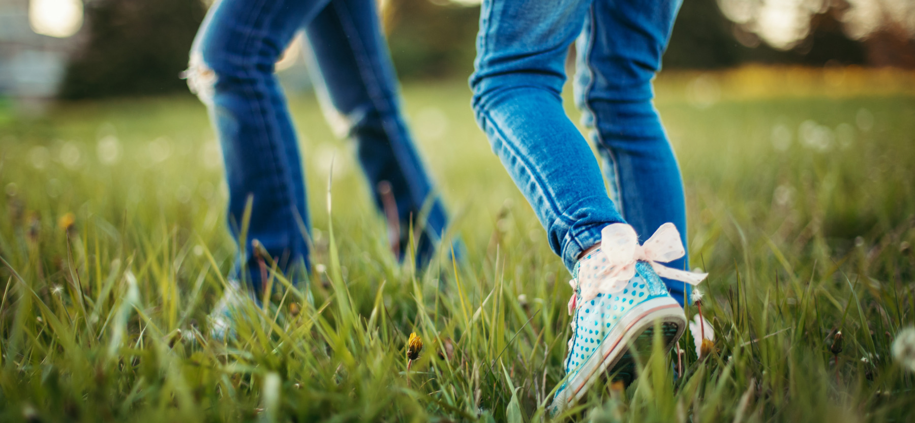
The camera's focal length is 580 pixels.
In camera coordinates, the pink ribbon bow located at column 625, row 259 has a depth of 50 cm.
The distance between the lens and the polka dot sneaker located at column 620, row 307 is 51 cm.
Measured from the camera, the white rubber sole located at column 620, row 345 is 49 cm away.
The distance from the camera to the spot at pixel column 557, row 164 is 56 cm.
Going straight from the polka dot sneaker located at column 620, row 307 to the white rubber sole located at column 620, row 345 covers 3 cm.
